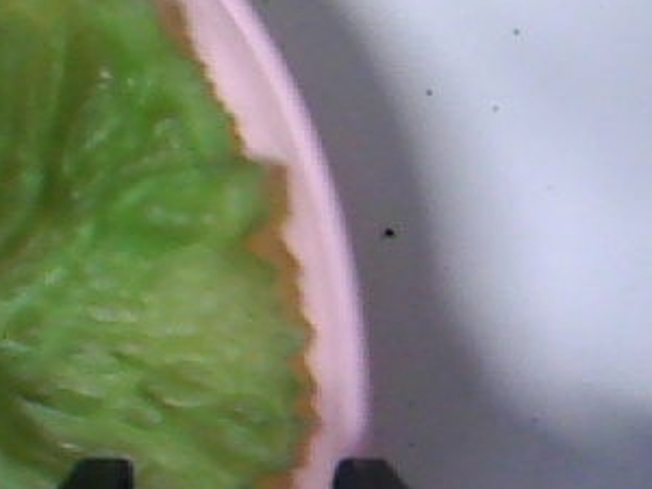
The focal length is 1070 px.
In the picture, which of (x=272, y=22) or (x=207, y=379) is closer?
(x=207, y=379)

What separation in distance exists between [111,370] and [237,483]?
0.03m

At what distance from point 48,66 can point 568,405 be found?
9.7 cm

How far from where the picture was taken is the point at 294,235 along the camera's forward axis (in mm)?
155

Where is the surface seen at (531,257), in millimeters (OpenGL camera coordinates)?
(33, -2, -176)

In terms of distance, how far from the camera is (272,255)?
0.16m

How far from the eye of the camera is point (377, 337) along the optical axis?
0.18 m

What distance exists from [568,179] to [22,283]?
8.9 centimetres

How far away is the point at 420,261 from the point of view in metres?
0.18

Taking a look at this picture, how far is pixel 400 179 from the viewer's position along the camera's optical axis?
0.18 metres

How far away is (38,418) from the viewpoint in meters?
0.17

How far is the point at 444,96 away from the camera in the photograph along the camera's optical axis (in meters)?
0.18

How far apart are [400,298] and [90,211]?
0.176ft

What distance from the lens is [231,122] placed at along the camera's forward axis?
0.17m

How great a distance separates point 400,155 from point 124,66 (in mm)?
49

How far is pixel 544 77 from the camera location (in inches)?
7.08

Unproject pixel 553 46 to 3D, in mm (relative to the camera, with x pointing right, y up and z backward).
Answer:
(37, 32, -180)

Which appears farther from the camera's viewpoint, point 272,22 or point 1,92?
point 272,22

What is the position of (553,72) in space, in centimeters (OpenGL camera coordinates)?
(3.7, 2.8, -17.9)

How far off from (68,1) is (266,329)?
65 millimetres
